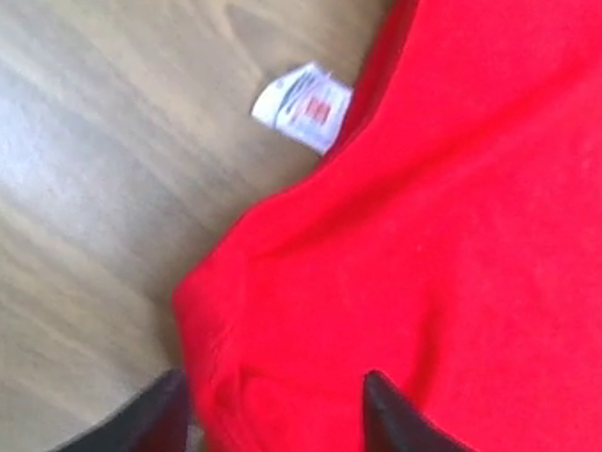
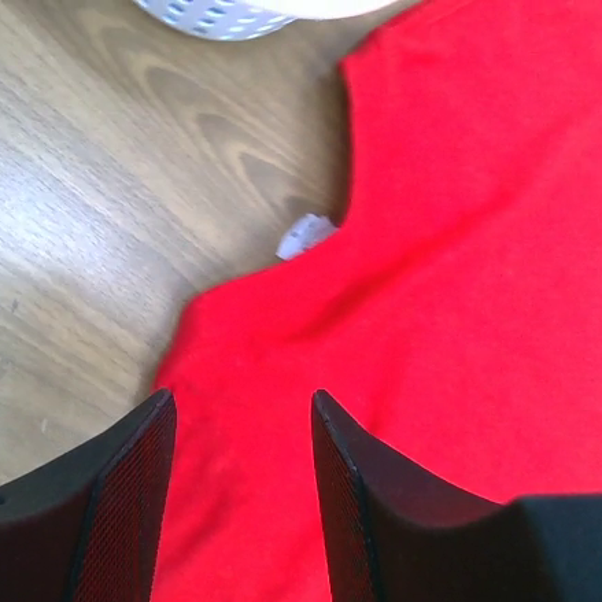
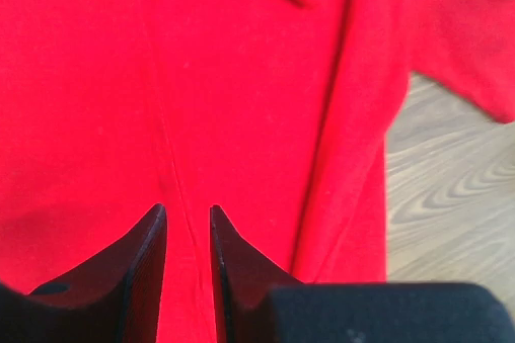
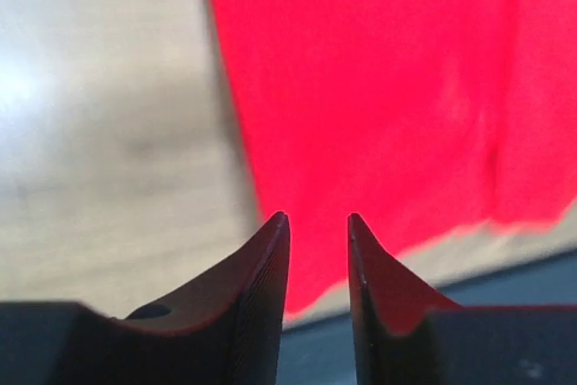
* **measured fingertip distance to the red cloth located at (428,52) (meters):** 0.10
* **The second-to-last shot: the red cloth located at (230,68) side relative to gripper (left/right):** right
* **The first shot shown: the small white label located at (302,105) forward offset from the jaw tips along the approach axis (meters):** 0.12
